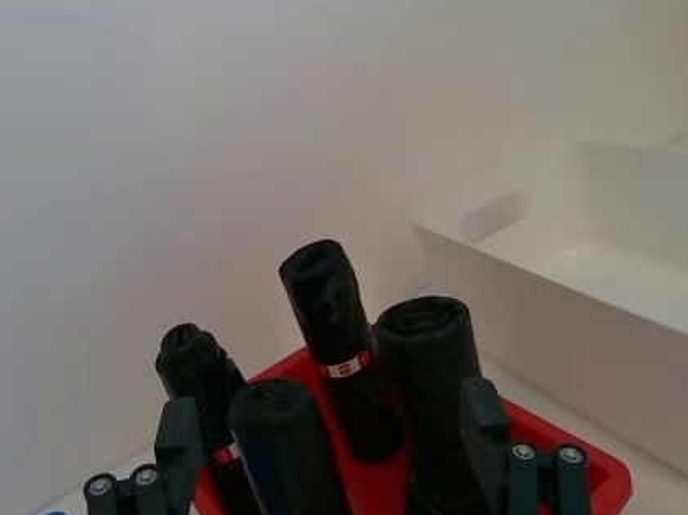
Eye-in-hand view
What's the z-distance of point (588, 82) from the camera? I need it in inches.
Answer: 28.7
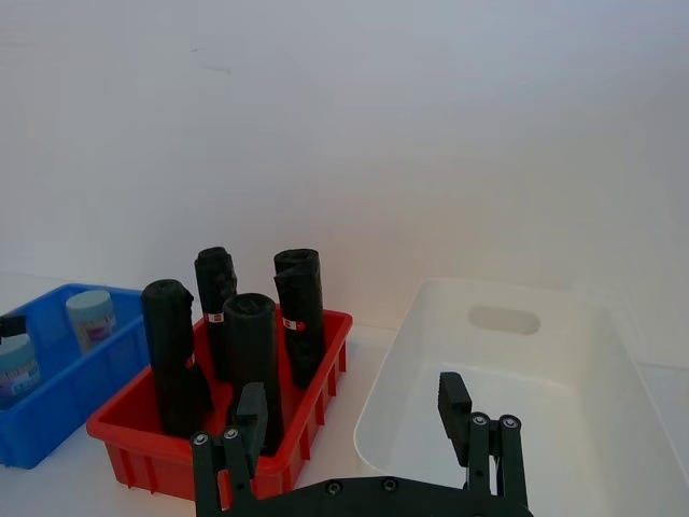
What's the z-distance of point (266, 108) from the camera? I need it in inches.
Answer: 21.6
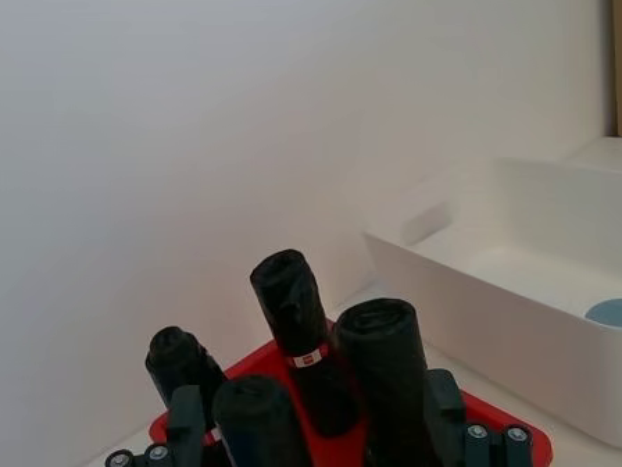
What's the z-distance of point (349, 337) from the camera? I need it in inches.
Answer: 12.2
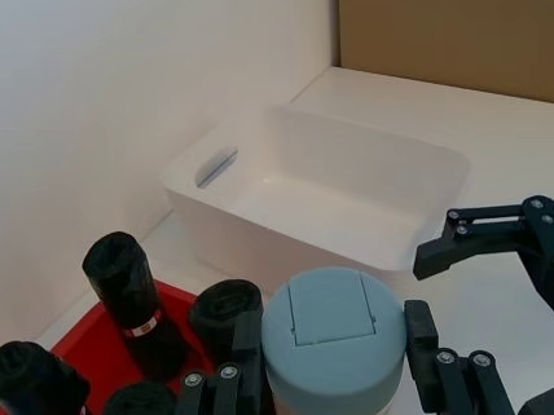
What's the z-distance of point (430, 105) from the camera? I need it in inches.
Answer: 32.8
